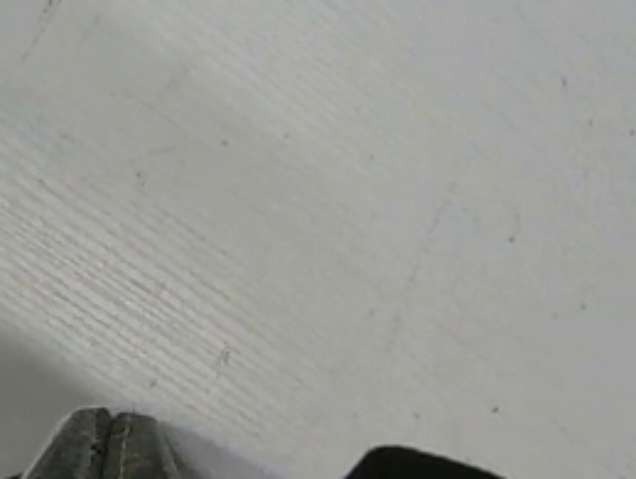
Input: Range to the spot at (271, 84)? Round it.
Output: 32 centimetres.
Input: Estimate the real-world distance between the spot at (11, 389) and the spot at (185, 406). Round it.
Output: 6 centimetres.
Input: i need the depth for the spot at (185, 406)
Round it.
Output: 31 centimetres.
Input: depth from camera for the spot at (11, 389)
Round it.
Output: 28 centimetres.
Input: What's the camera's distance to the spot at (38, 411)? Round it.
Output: 28 centimetres.
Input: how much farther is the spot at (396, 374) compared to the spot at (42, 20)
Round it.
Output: 6 centimetres.
